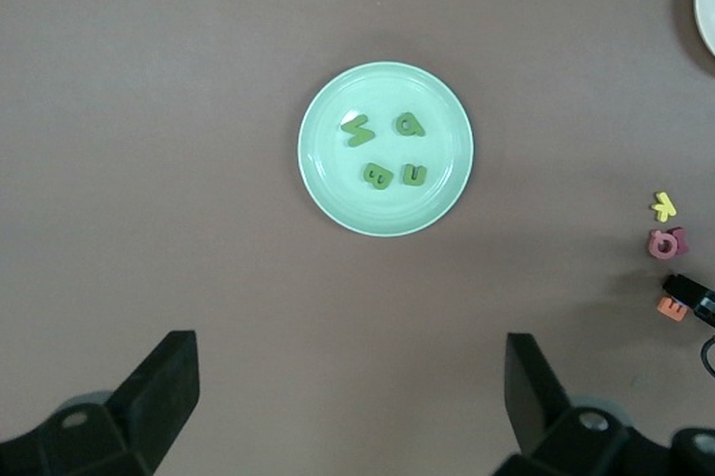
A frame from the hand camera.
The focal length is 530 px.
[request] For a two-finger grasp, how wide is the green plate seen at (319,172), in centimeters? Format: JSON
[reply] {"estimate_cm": 20.1}
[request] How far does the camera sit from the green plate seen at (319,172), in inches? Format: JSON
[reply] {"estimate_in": 24.1}
